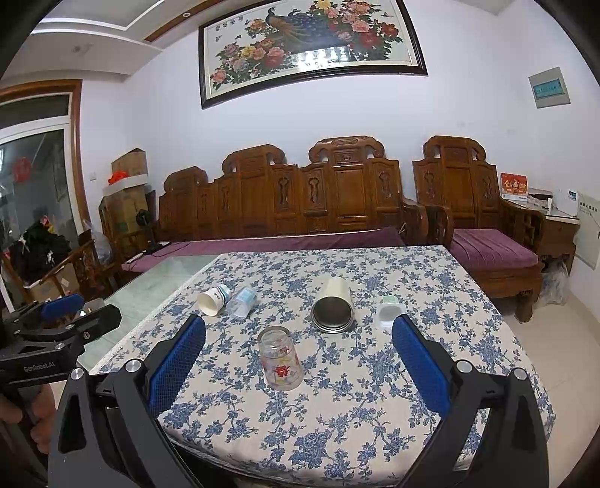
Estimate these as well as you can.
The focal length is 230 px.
Query: Using depth, how far is the spot at pixel [255, 95] from the spot at pixel [226, 179]?
Result: 0.72 m
Query: Find the depth of the spot at pixel [341, 288].
Result: 0.49 m
Query: I'd like the distance from the camera to the spot at pixel [321, 85].
Result: 1.34 m
Query: Please tell me whether the spot at pixel [195, 336] or the spot at pixel [255, 95] is farther from the camera.
Result: the spot at pixel [255, 95]
Query: What's the range from the camera to the spot at pixel [170, 178]?
Result: 1.86 m
